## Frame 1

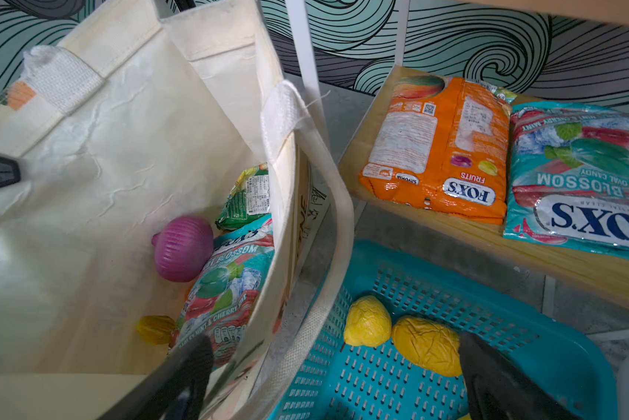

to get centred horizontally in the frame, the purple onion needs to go right.
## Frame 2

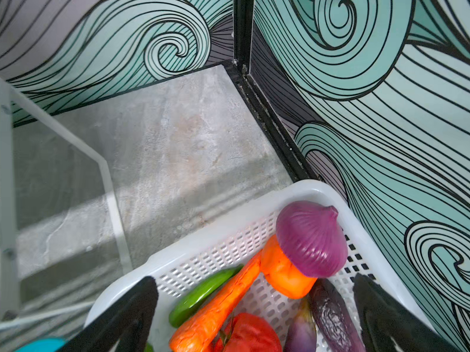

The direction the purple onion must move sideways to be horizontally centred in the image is left.
